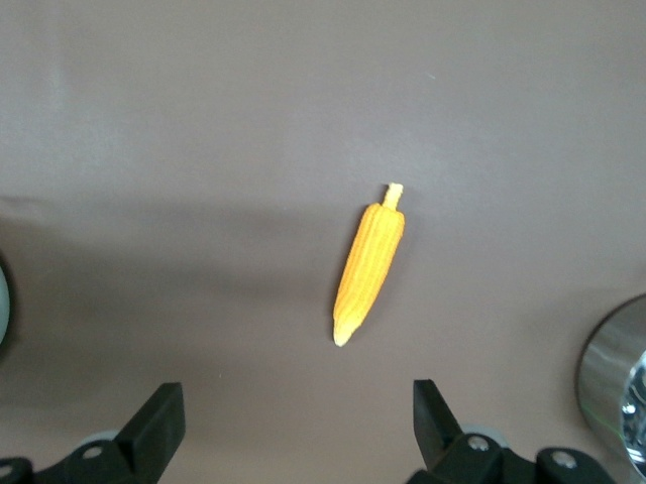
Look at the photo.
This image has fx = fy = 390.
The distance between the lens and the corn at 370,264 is 45 centimetres.
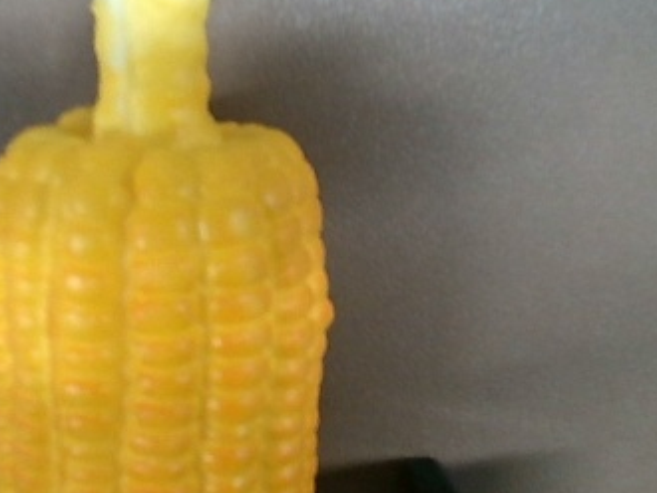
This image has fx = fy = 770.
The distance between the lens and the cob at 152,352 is 10 centimetres.
